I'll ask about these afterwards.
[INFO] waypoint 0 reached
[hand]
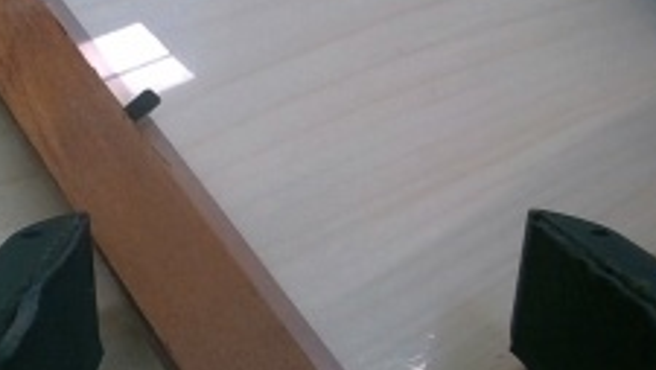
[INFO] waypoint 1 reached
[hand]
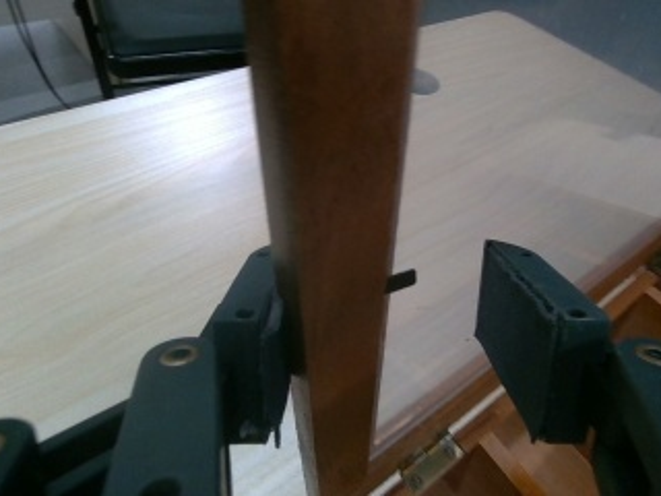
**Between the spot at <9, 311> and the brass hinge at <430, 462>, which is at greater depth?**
Probably the spot at <9, 311>.

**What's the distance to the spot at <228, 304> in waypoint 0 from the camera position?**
Approximately 8.7 cm.

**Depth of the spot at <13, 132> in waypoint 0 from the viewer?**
Approximately 13.3 cm.

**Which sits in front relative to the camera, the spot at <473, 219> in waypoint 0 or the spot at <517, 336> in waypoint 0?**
Should be the spot at <517, 336> in waypoint 0.

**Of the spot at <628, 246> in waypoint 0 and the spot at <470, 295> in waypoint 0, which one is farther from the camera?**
The spot at <470, 295> in waypoint 0.

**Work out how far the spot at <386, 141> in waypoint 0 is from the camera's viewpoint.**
Somewhere near 17.6 cm.

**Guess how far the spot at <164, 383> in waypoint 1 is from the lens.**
6.3 cm from the camera.

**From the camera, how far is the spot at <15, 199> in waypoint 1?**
Estimated at 27.6 cm.

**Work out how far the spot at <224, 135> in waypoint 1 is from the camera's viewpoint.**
Maybe 33.9 cm.

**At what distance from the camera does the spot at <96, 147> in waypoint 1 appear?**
The depth is 31.5 cm.

